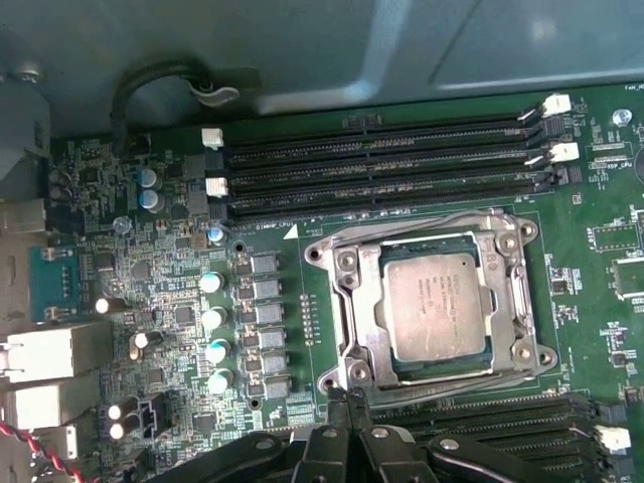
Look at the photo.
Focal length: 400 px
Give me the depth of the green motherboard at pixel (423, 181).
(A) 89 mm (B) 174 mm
(B) 174 mm
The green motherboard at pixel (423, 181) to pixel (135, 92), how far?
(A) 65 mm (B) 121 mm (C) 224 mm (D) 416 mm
(B) 121 mm
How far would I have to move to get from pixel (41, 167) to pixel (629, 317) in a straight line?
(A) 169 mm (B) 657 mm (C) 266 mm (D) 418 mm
(C) 266 mm
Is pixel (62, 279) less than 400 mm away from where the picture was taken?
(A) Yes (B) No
(A) Yes
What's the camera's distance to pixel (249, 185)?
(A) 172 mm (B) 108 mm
(A) 172 mm
